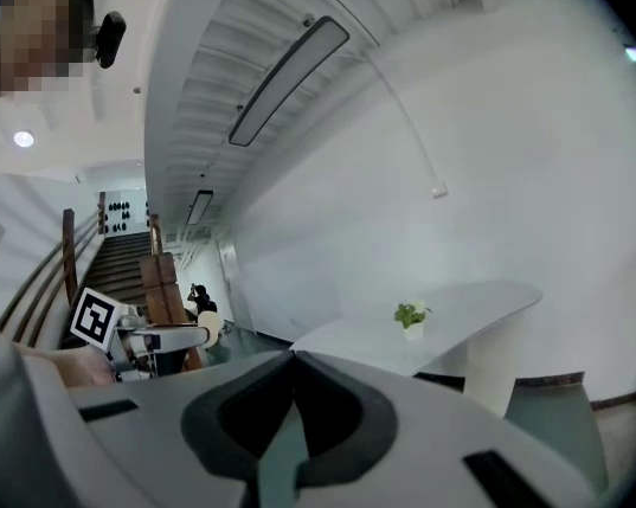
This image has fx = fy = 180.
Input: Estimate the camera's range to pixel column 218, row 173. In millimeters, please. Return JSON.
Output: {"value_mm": 2100}
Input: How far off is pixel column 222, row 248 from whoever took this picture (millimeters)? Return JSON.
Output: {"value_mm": 3245}
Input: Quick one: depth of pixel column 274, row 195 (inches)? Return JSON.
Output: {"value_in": 77.5}
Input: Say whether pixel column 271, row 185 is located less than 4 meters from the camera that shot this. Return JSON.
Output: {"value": true}
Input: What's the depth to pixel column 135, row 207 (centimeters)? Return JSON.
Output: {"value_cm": 370.1}
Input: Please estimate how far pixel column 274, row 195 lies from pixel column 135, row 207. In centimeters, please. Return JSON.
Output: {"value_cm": 526.7}
